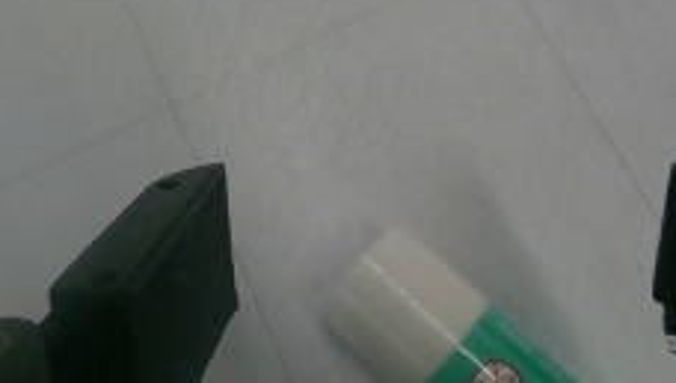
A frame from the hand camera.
The actual distance between pixel (627,194) and pixel (573,188) is close to 13 mm.
The camera's distance to pixel (333,37) comes out to 172 mm.
The actual distance between pixel (570,215) and pixel (585,43) is close to 46 mm.
Pixel (573,188) has a depth from the camera of 159 mm.
Pixel (627,194) sits 157 mm from the camera.
Straight-line distance, pixel (241,241) to pixel (547,10): 100 mm.
Along the camera's viewing axis, pixel (241,241) is 164 mm out.
The distance between the lens and pixel (585,43) is 164 mm.
